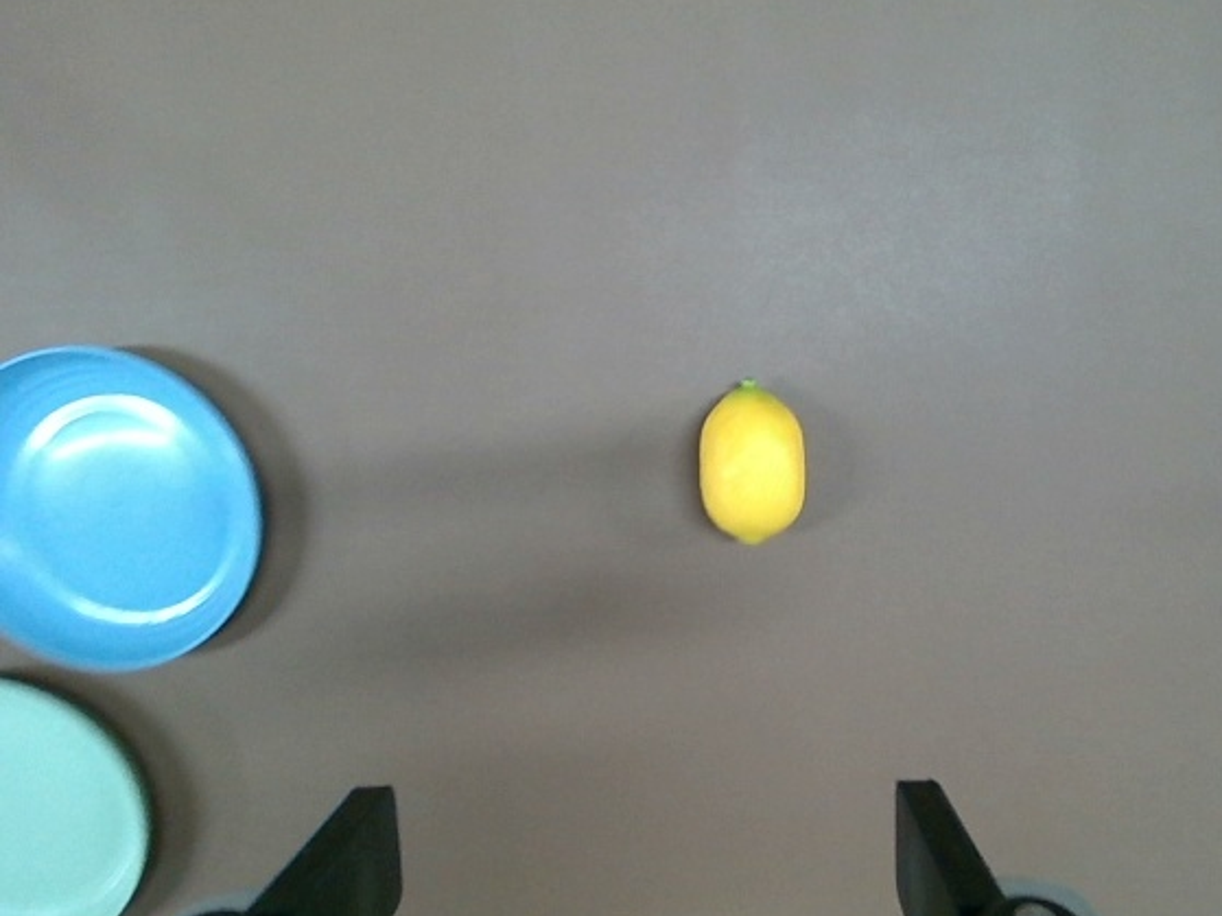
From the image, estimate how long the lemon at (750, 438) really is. End to end, the lemon at (750, 438) spans about 9.0 cm.
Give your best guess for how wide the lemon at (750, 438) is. To grasp the lemon at (750, 438), the gripper must open about 5.6 cm.
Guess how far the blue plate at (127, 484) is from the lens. The blue plate at (127, 484) is at a depth of 51.2 cm.
